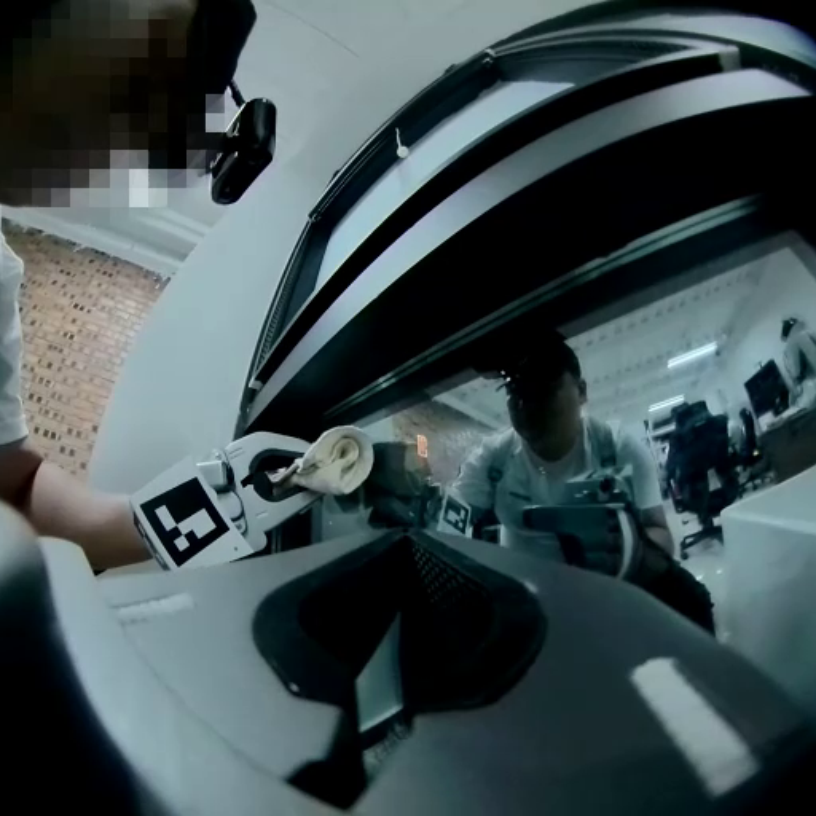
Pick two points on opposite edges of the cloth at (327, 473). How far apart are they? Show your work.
Real span: about 5.7 cm
Edges: (309, 448), (344, 496)
Apparent span = sqrt((344 - 309)^2 + (496 - 448)^2) = 59 px
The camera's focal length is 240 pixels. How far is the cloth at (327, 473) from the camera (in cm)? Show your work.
Distance = focal length * real span / apparent span = 240 * 5.7 / 59 = 23.2 cm
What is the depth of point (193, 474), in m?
0.15
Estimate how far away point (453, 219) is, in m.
0.15
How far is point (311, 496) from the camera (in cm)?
23.9
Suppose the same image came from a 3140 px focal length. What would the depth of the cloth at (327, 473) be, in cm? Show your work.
Distance = focal length * real span / apparent span = 3140 * 5.7 / 59 = 303.4 cm
